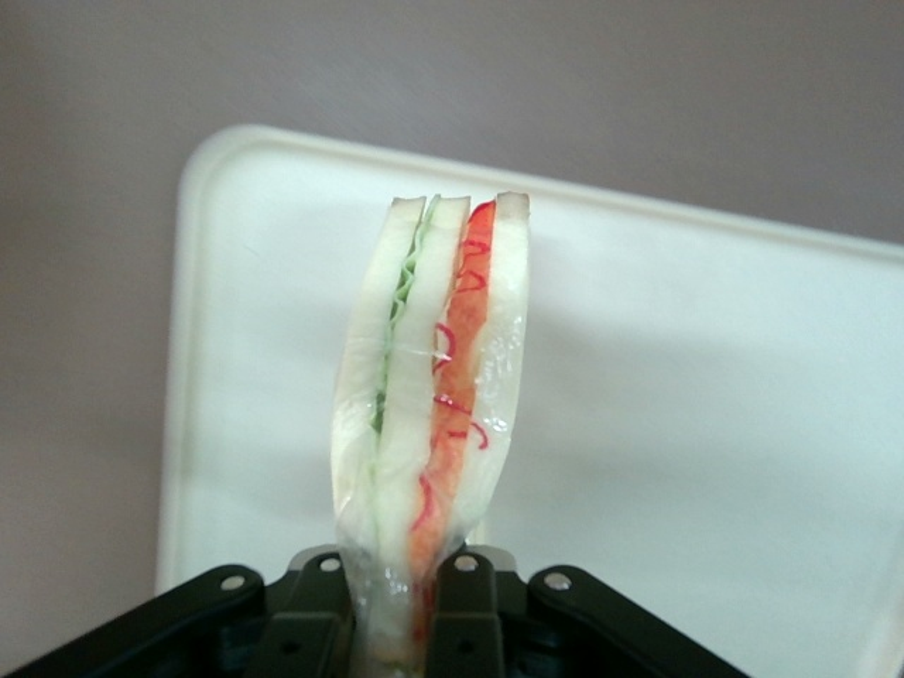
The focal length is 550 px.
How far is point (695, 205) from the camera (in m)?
0.240
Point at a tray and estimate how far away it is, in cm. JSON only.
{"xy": [708, 455], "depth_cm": 26.4}
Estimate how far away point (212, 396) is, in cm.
26.4
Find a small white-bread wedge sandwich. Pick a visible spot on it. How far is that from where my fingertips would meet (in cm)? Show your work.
Where the fingertips would meet: pixel (415, 521), depth ≈ 16.3 cm
Small white-bread wedge sandwich: pixel (428, 382), depth ≈ 12.8 cm
Ahead = object depth - fingertip depth = 12.8 - 16.3 = -3.5 cm
Right of the fingertips ≈ 0.6 cm
Down from the fingertips ≈ -4.4 cm
Distance = √(ahead² + right² + down²) = √((-3.5)² + 0.6² + (-4.4)²) = 5.7 cm
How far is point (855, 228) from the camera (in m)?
0.241
